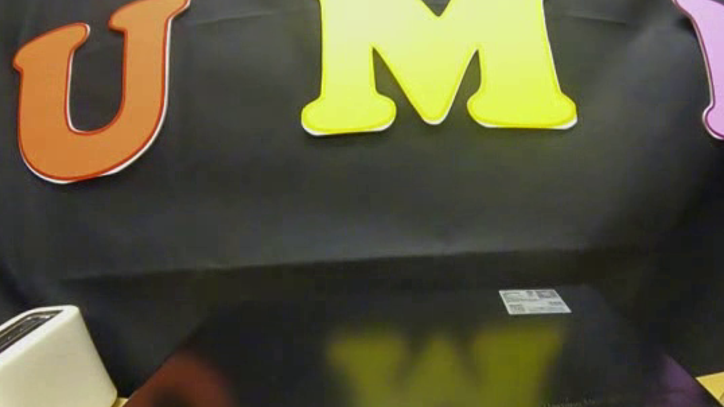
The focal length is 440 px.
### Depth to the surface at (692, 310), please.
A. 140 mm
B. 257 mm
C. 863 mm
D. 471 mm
D

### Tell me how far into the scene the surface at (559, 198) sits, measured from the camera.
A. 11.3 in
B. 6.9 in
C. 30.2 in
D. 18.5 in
D

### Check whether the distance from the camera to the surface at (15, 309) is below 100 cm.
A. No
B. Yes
B

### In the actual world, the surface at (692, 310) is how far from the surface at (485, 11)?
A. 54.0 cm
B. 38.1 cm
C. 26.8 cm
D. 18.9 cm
A

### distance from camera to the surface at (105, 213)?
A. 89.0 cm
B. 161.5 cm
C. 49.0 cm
C

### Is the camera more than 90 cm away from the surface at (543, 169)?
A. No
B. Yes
A

